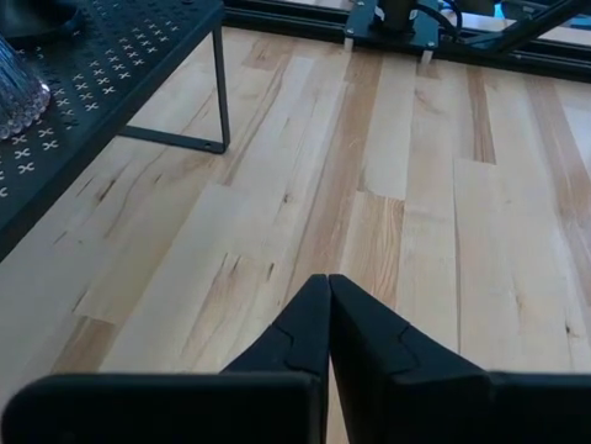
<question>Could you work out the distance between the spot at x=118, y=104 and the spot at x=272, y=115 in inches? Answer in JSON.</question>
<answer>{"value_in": 10.6}</answer>
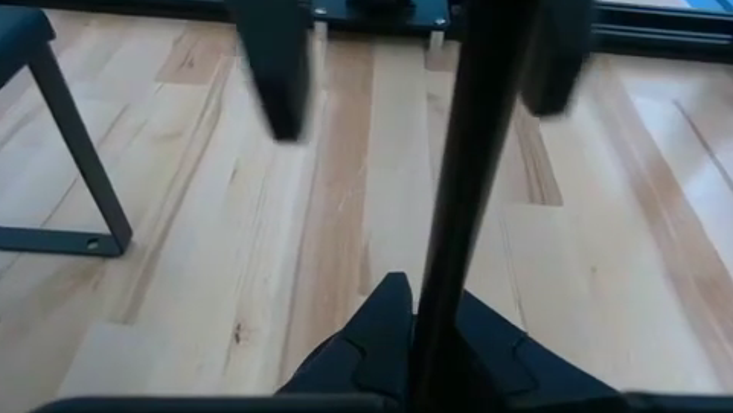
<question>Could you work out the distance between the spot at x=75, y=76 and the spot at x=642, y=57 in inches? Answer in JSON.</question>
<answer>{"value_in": 20.9}</answer>
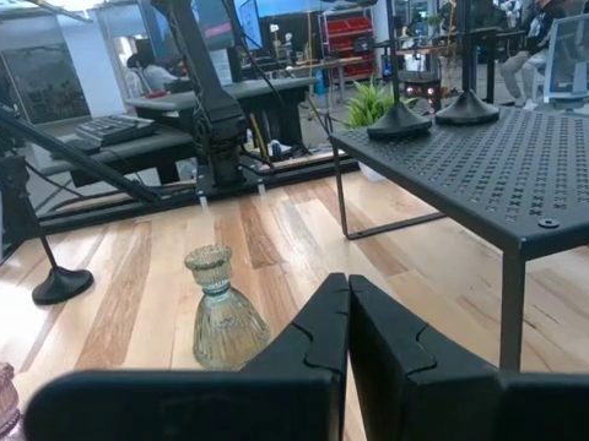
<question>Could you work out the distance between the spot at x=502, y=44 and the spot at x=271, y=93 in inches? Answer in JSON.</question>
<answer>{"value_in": 140.5}</answer>
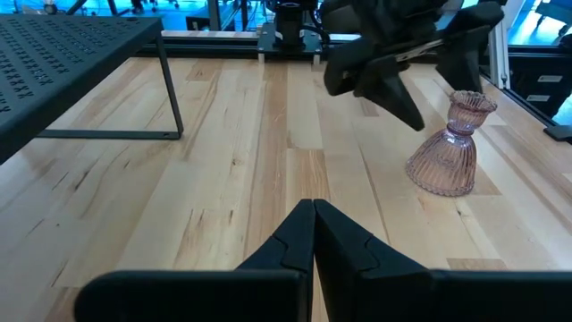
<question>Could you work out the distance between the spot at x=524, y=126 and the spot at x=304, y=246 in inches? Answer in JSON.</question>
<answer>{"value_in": 19.2}</answer>
